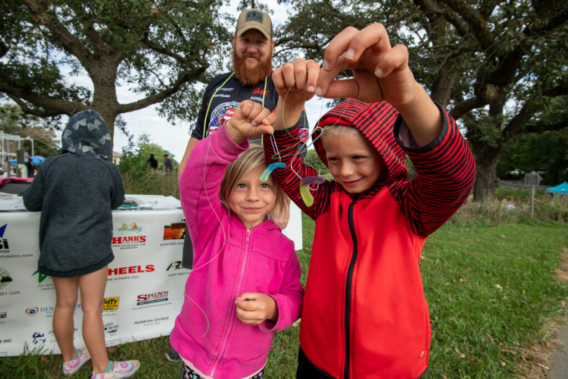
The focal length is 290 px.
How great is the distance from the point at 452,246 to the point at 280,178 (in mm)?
6423

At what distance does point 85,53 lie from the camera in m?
8.62

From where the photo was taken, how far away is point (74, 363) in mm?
2166

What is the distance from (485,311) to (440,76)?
7.58 metres

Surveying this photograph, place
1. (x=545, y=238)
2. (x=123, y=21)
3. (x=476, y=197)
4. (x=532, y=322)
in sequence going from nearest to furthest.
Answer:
(x=532, y=322) → (x=123, y=21) → (x=545, y=238) → (x=476, y=197)

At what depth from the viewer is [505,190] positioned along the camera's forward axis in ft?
115

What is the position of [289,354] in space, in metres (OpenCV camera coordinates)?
(0.05, 1.35, 2.38)

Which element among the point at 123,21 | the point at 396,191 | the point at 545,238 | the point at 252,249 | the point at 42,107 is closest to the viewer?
the point at 396,191

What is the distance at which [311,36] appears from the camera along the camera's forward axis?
9.99 meters

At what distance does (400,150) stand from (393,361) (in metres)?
0.82

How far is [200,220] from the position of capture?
1309 millimetres

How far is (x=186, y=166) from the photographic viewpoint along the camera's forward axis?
1.18 metres

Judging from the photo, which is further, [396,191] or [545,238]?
[545,238]

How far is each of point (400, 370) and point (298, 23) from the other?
10520 mm

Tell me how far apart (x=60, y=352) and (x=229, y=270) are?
2.08 metres

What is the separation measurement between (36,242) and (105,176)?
83cm

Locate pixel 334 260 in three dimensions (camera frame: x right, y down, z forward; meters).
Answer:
(0.21, 0.29, 1.19)

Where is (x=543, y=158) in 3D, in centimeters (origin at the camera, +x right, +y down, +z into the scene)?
(3039, -357, 3403)

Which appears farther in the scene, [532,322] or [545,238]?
[545,238]

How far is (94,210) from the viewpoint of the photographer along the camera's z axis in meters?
1.99

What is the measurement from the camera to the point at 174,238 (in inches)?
104

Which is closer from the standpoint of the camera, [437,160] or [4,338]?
[437,160]

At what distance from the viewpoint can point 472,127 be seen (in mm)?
13086
